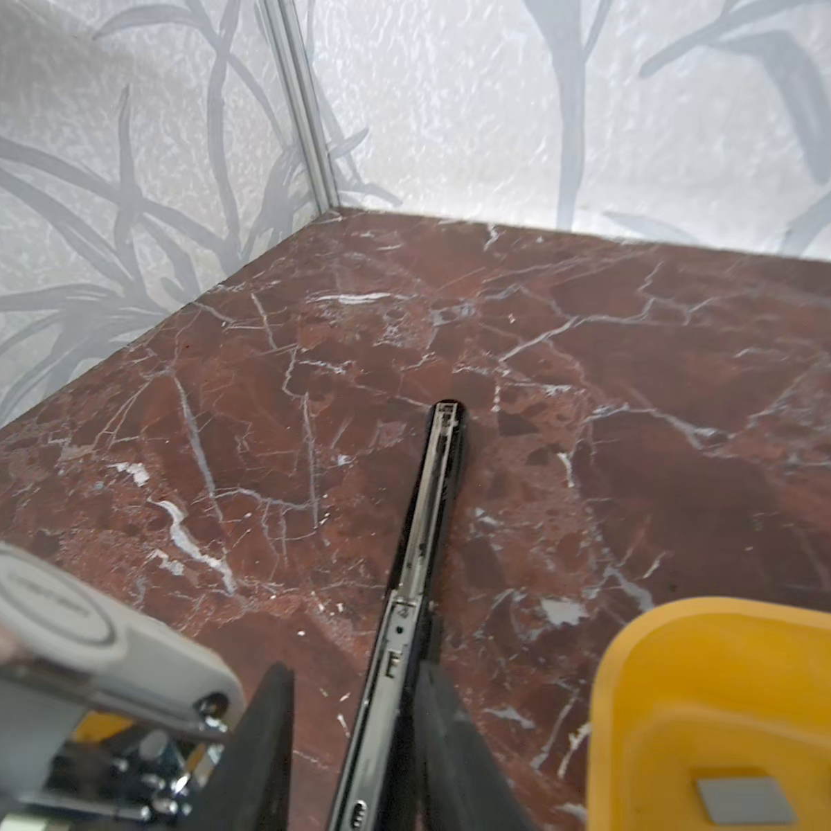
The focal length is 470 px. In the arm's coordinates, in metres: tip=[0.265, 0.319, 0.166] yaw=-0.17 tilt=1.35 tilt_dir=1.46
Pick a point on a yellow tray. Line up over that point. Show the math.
Yellow tray: at (708, 634)
Spot straight below the gripper: below the picture
Offset right in the picture: about 0.113 m
Offset up in the picture: about 0.044 m
Picture right, in the arm's axes = (cos(yaw), sin(yaw)) = (cos(-0.17), sin(-0.17)) = (0.986, -0.169)
Picture up, in the arm's axes = (-sin(yaw), cos(yaw)) = (0.169, 0.986)
Move = offset right * picture right + offset up * picture up = 0.113 * (0.986, -0.169) + 0.044 * (0.169, 0.986) = (0.119, 0.024) m
New position = tip + move = (0.265, 0.319) + (0.119, 0.024) = (0.384, 0.343) m
Length of the move = sqrt(0.119^2 + 0.024^2) = 0.121 m
Lined up to begin with (within 0.02 m)? 0.121 >= 0.02, so no
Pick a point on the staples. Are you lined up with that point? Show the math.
Staples: at (731, 798)
Spot straight below the gripper: below the picture
Offset right in the picture: about 0.112 m
Offset up in the picture: about 0.008 m
Picture right, in the arm's axes = (cos(yaw), sin(yaw)) = (cos(-0.17), sin(-0.17)) = (0.986, -0.169)
Picture up, in the arm's axes = (-sin(yaw), cos(yaw)) = (0.169, 0.986)
Move = offset right * picture right + offset up * picture up = 0.112 * (0.986, -0.169) + 0.008 * (0.169, 0.986) = (0.112, -0.011) m
New position = tip + move = (0.265, 0.319) + (0.112, -0.011) = (0.377, 0.308) m
Length of the move = sqrt(0.112^2 + (-0.011)^2) = 0.113 m
Lined up (within 0.02 m)? 0.113 >= 0.02, so no
